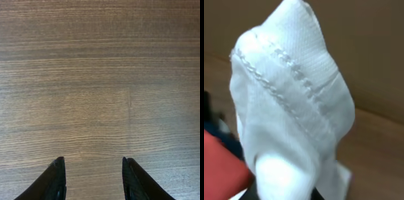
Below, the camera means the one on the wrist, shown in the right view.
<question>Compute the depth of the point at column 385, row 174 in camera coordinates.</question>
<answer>38.9 centimetres</answer>
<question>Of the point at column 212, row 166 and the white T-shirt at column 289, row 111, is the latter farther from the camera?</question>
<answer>No</answer>
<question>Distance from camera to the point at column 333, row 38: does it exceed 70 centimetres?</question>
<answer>No</answer>
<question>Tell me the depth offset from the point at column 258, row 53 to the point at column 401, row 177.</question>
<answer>32.6 centimetres</answer>
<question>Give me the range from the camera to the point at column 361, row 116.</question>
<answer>45.8 centimetres</answer>
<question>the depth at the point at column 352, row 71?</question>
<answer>39.0 centimetres</answer>
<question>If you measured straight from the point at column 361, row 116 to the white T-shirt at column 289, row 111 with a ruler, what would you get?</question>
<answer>41.3 centimetres</answer>
